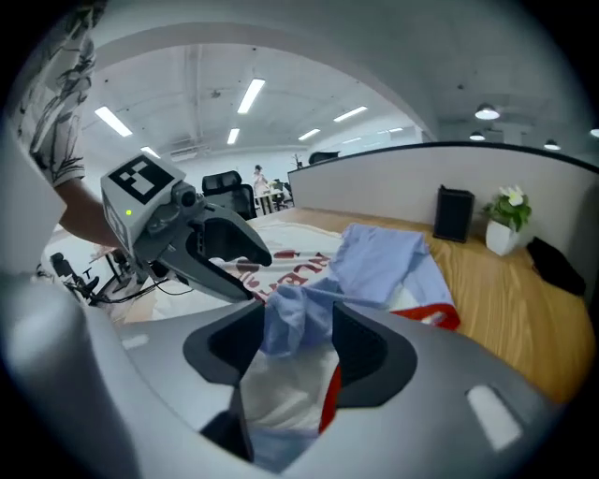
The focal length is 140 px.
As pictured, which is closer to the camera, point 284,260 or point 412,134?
point 284,260

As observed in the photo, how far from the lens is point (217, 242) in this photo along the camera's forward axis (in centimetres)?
17.0

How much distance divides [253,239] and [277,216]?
2.004 feet

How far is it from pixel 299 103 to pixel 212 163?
12.488 ft

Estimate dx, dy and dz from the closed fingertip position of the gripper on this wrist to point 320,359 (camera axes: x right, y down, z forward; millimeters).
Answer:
(27, 70, 4)

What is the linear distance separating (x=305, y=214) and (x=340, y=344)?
654mm

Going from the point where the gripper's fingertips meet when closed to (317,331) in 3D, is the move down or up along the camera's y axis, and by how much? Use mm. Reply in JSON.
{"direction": "down", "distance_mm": 50}

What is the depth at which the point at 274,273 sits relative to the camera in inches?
10.59

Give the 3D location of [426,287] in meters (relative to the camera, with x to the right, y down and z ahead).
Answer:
(0.180, 0.077, 0.155)

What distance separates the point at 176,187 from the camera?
0.386 ft

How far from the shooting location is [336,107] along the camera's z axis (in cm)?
384.7

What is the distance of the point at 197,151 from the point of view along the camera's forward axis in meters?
4.254

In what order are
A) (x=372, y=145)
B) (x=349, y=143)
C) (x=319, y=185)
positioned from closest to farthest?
(x=319, y=185) < (x=372, y=145) < (x=349, y=143)

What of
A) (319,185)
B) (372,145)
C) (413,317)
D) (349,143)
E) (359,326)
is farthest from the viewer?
(349,143)

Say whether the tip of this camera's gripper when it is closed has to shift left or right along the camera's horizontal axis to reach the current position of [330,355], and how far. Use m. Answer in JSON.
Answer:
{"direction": "right", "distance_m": 0.037}

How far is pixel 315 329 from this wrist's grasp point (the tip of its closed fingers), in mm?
58

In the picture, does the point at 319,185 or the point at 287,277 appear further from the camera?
the point at 319,185

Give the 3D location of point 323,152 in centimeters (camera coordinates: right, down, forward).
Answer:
(22.7, -78.8, 126.5)

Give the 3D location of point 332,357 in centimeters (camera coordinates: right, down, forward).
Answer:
(3.2, 12.1, 11.0)

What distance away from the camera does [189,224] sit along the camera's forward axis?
13.7cm

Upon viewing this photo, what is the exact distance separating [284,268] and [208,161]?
630.7 centimetres

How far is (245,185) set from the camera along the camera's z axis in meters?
1.250

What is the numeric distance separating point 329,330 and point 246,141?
666.5 centimetres

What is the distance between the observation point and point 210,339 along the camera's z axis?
0.047m

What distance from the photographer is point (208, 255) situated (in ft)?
0.557

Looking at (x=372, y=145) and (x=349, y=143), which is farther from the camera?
(x=349, y=143)

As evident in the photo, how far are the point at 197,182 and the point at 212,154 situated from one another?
4.226 feet
